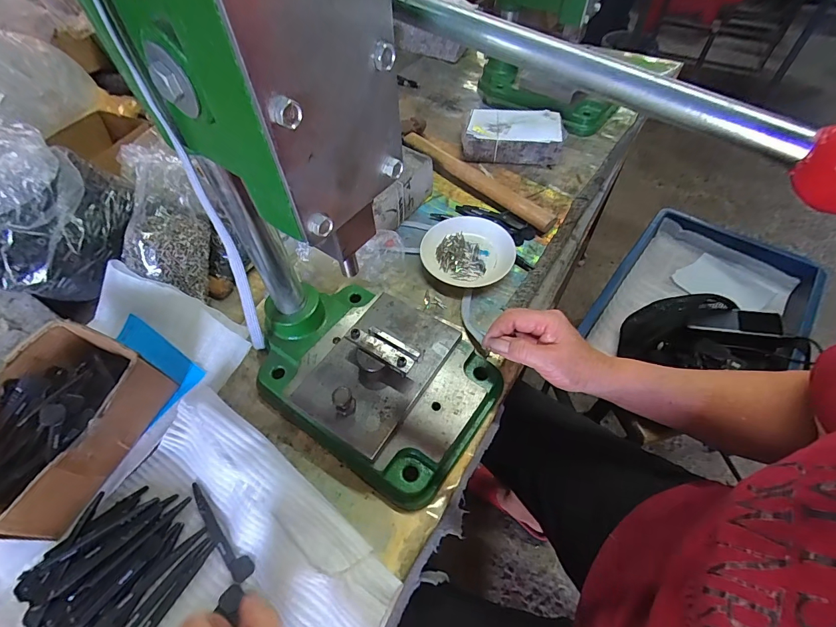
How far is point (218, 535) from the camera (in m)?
0.346
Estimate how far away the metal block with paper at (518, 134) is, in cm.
65.5
